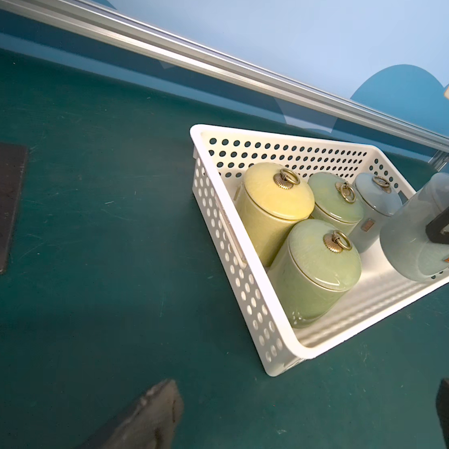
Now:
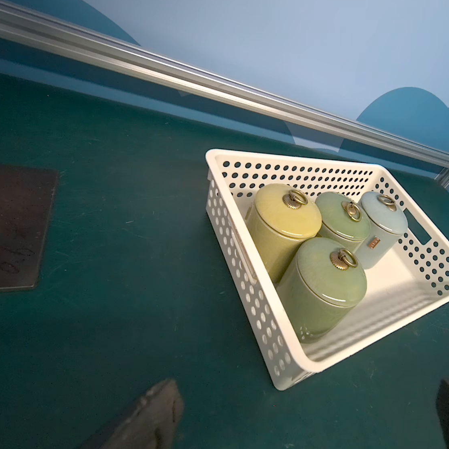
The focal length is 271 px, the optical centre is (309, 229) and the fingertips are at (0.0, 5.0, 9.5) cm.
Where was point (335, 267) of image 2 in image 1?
[329, 250]
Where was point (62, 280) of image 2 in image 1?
[35, 265]
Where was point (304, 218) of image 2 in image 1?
[296, 199]
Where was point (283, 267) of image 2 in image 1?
[275, 250]
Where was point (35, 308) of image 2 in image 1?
[4, 295]
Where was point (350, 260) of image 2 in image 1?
[344, 243]
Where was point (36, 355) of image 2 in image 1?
[8, 345]
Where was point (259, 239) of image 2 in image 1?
[249, 221]
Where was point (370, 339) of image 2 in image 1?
[364, 323]
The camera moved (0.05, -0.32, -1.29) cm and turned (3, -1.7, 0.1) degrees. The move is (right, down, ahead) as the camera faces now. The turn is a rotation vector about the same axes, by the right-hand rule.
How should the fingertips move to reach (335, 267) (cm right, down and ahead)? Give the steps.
In image 1: (329, 250)
Lens distortion: small
Without the rotation = (329, 250) rotated by (-3, 1.7, -0.1) degrees = (337, 264)
Parallax in y = 264 − 267 = -3 px, too small to triangulate
Estimated depth ≈ 25.4 cm
Right of the camera ≈ 2.5 cm
Down from the camera ≈ 3.4 cm
Offset = (right, down, depth) − fingertips = (2.5, 3.4, 25.4) − (0.0, 5.0, 9.5) = (2.5, -1.6, 15.9) cm
Would the fingertips close on that exact spot? no
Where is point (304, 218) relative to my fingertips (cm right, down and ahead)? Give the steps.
In image 1: (296, 199)
Lens distortion: small
Without the rotation = (296, 199) rotated by (-3, 1.7, -0.1) degrees = (304, 213)
Parallax in y = 213 − 218 = -5 px, too small to triangulate
Estimated depth ≈ 28.4 cm
Right of the camera ≈ -0.5 cm
Down from the camera ≈ -1.0 cm
Offset = (right, down, depth) − fingertips = (-0.5, -1.0, 28.4) − (0.0, 5.0, 9.5) = (-0.5, -6.0, 18.9) cm
Would the fingertips close on that exact spot? no
